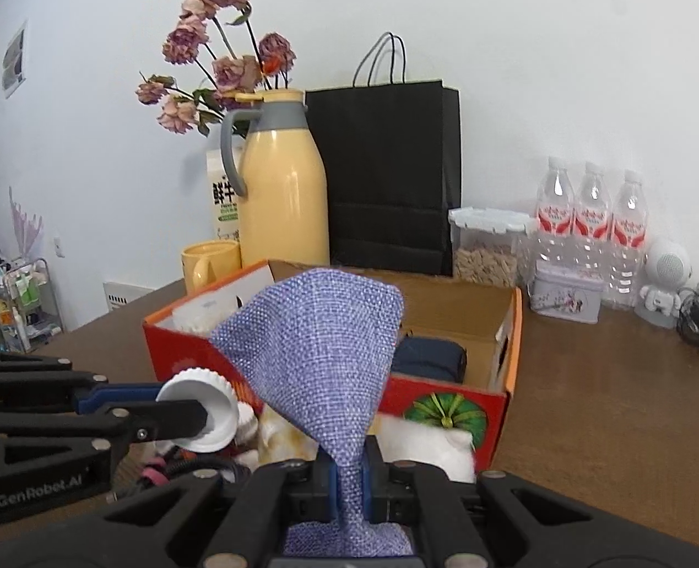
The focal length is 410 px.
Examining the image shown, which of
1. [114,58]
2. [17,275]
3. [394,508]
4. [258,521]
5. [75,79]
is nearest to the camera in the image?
[258,521]

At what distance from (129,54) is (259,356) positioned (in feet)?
4.134

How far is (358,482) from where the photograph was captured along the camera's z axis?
0.340 feet

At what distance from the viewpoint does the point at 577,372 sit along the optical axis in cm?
39.4

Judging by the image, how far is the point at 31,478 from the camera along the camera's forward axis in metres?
0.087

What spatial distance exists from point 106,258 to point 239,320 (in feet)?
4.563

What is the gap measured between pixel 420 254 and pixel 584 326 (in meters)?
0.273

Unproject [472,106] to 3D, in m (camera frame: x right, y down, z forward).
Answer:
(0.207, -0.310, 0.634)

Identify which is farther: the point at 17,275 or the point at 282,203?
the point at 17,275

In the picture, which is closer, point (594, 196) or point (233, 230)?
point (594, 196)

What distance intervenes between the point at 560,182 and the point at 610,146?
0.115m

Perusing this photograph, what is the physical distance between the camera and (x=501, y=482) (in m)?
0.079

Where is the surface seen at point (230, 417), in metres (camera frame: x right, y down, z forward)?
(-0.055, 0.061, 0.176)

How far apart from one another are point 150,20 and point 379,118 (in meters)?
0.838

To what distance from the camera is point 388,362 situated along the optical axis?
0.136m

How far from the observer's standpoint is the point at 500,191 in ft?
2.156

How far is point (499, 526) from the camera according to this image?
0.217 feet

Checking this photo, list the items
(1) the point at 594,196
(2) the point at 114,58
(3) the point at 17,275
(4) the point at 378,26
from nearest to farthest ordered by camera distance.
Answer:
(1) the point at 594,196 → (4) the point at 378,26 → (2) the point at 114,58 → (3) the point at 17,275

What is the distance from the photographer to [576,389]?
14.27 inches

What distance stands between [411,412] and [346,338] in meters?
0.160

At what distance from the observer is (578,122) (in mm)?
557

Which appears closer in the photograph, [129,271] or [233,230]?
[233,230]

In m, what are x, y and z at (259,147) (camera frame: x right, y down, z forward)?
(-0.127, -0.200, 0.559)
